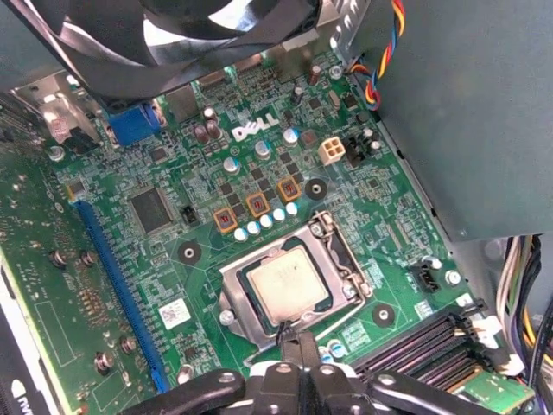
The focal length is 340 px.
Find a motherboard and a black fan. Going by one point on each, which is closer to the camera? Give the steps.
Motherboard: pixel (162, 252), depth ≈ 17.8 cm
Black fan: pixel (133, 49), depth ≈ 12.0 cm
Depths: 12.0 < 17.8
Answer: black fan
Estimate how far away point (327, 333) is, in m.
0.178
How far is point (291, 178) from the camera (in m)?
0.182
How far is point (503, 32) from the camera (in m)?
0.114
